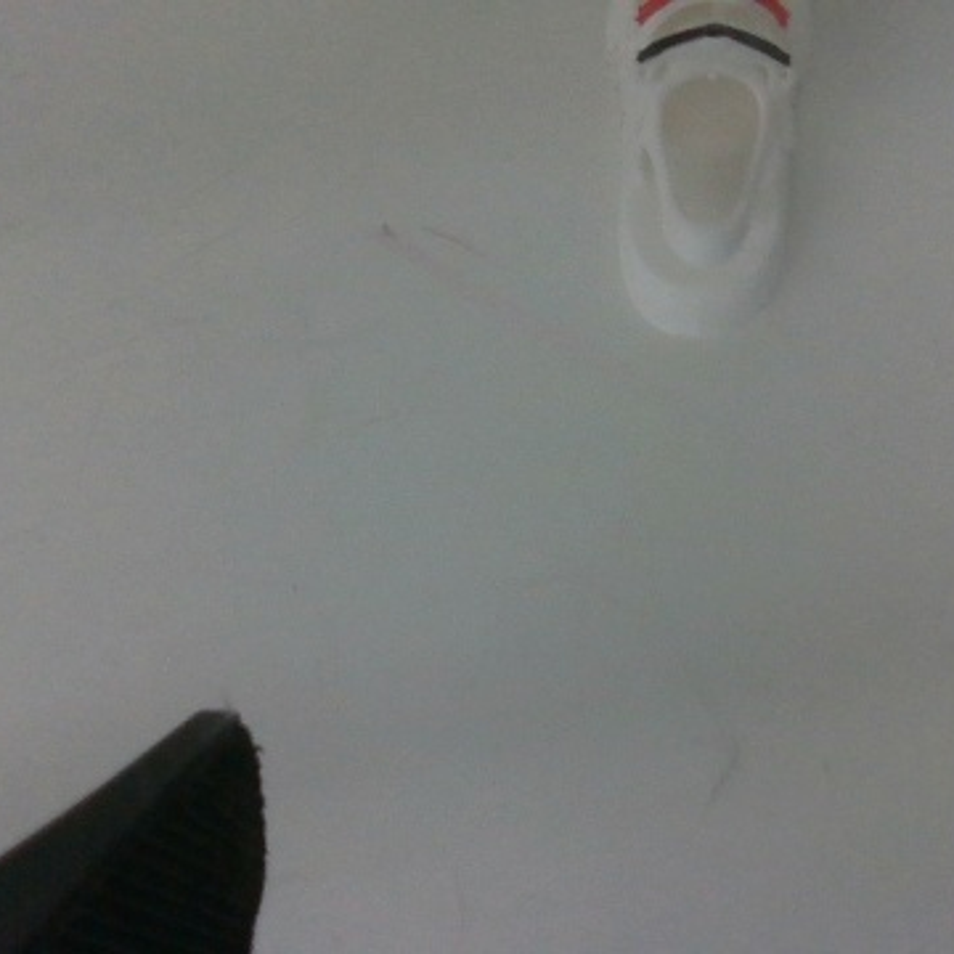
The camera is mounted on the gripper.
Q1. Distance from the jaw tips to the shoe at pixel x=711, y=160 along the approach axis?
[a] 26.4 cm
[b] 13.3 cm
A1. [a]

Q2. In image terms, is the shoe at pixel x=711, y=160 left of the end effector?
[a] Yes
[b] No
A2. [b]

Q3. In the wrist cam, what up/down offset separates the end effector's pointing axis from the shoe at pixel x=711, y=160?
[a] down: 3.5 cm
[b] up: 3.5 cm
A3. [b]

